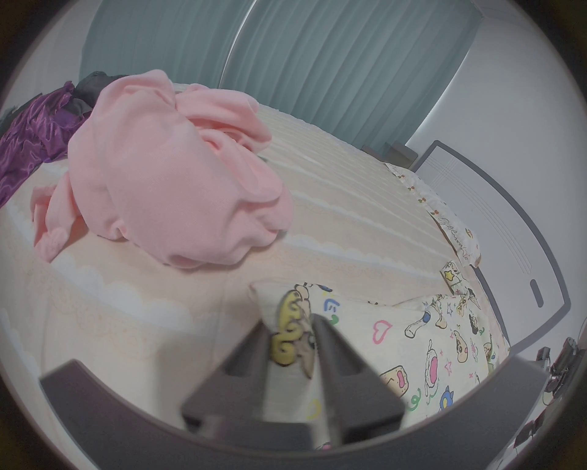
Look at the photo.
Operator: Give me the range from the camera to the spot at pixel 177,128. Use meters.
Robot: approximately 0.061 m
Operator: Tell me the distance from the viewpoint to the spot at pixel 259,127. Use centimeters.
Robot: approximately 14.3 cm
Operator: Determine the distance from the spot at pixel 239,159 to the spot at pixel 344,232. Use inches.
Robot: approximately 5.4 in
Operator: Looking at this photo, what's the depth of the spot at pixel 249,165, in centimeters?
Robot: approximately 9.0 cm
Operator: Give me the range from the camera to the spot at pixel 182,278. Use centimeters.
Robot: approximately 8.0 cm
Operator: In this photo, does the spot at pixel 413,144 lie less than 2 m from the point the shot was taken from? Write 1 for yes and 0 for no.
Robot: 1
